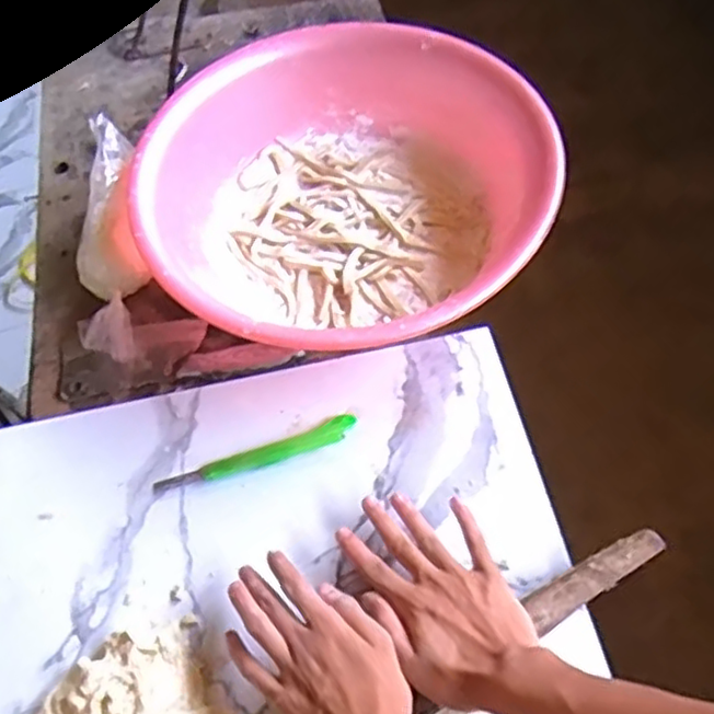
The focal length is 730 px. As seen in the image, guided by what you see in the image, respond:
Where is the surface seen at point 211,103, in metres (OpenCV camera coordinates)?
(-0.159, -0.279, 0.803)

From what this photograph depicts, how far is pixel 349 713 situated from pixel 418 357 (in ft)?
1.101

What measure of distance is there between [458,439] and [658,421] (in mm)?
1392

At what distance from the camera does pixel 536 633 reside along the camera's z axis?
1.767ft

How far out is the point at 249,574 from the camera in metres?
0.577

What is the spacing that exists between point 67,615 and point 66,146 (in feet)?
1.926

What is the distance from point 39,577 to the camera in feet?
2.054

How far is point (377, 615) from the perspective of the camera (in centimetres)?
55.3

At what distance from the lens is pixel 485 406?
2.250 ft

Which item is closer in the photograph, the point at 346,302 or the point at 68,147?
the point at 346,302

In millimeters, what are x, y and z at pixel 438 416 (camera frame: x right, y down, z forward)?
(77, 56, 686)

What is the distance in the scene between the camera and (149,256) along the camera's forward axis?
2.208ft

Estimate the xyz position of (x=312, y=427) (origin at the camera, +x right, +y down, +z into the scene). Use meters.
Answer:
(-0.042, 0.067, 0.689)

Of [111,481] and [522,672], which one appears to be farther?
[111,481]

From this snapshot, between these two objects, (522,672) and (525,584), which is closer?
(522,672)

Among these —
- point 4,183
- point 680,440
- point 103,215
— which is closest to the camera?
point 103,215

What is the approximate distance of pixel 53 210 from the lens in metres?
0.865

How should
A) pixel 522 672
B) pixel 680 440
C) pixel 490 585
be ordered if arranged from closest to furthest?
pixel 522 672 < pixel 490 585 < pixel 680 440

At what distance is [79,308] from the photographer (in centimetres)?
80.0

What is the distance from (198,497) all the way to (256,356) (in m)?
0.149

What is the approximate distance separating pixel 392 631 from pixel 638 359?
155.9 centimetres

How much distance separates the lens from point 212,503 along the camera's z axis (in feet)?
2.132
